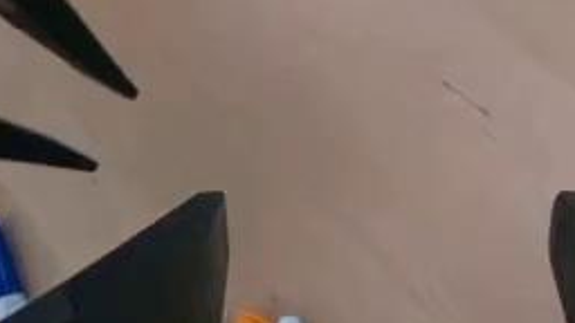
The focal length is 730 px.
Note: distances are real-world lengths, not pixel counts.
distance between the spot at (232, 117) and the spot at (108, 182) - 0.061 m
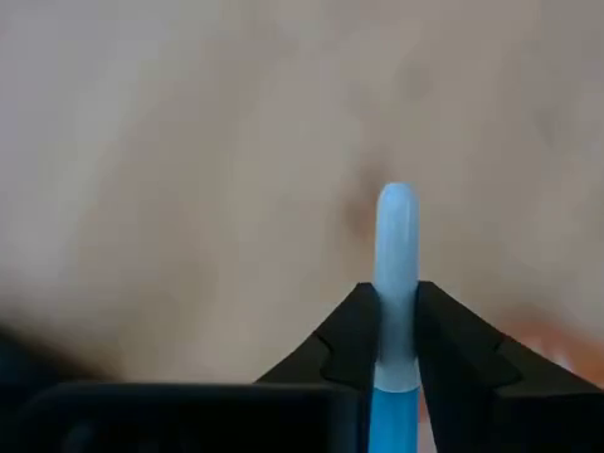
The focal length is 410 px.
distance between the spot at (77, 363) and the spot at (420, 375) - 0.269 m
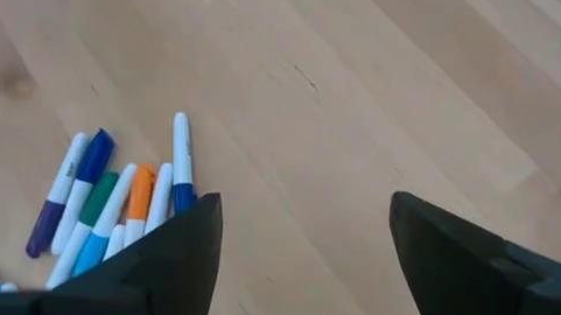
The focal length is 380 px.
distance between the spot at (493, 198) and the spot at (6, 173) - 0.333 m
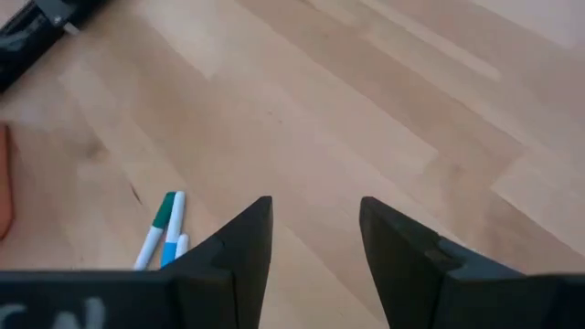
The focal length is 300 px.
distance between the spot at (75, 143) and the spot at (334, 22) - 0.345 m
